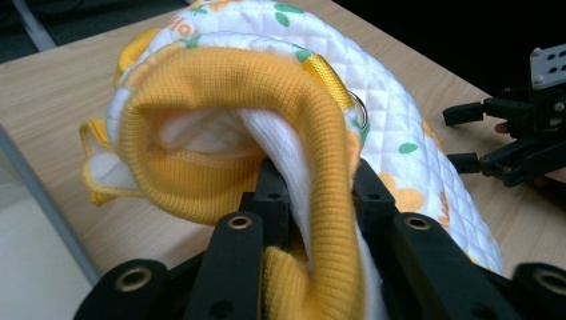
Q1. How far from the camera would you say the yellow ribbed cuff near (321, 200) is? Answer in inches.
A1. The depth is 2.9 in.

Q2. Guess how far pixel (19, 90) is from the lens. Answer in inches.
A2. It's 12.0 in away.

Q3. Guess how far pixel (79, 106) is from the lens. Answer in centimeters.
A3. That's 30.6 cm.

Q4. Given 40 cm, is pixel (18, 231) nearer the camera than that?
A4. Yes

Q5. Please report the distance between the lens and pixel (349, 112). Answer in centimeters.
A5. Depth: 9.7 cm.

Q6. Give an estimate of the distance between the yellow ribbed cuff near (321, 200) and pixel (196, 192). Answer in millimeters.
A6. It comes to 49 mm.

